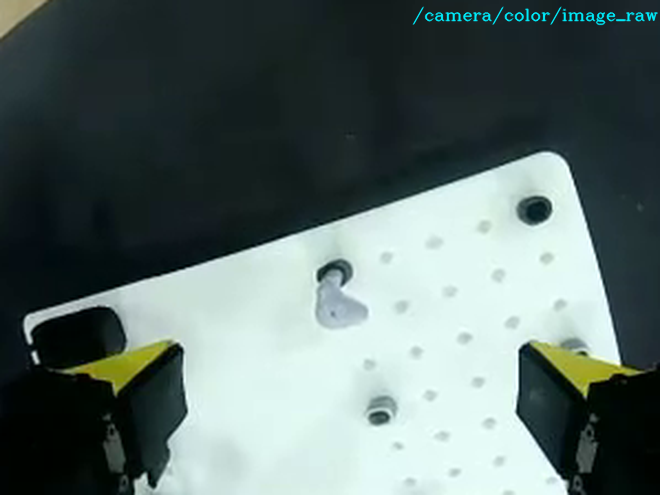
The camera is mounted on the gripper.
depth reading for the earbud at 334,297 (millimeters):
156
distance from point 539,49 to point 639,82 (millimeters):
47
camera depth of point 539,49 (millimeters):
165
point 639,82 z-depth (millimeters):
155
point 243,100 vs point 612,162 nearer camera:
point 612,162
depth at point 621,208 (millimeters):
162
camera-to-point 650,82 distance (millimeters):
154
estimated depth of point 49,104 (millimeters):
231
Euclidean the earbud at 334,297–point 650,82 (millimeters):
157
